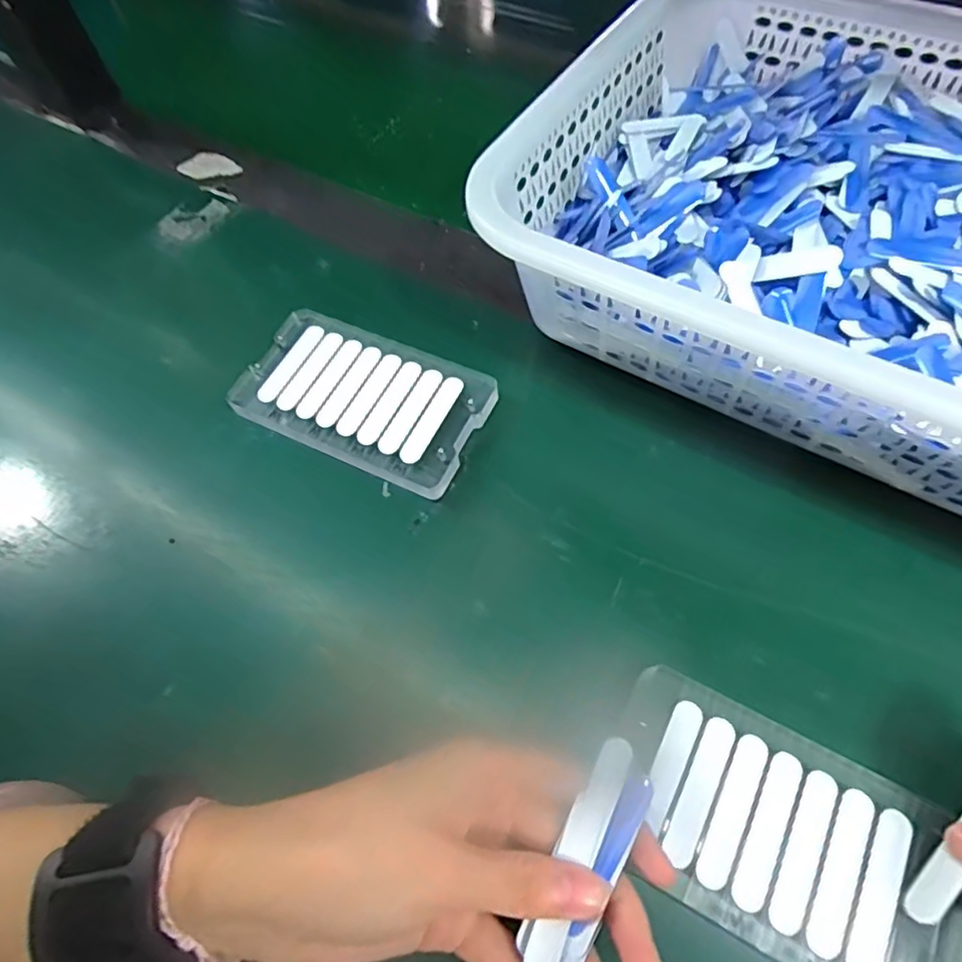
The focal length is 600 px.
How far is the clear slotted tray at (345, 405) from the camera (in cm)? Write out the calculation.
Endpoints: (245, 370), (460, 465)
Physical span ≈ 12.0 cm
Apparent span = √((460 - 245)² + (465 - 370)²) = 235 px
Depth = focal length × physical span / apparent span = 600 × 12.0 / 235 = 30.6 cm
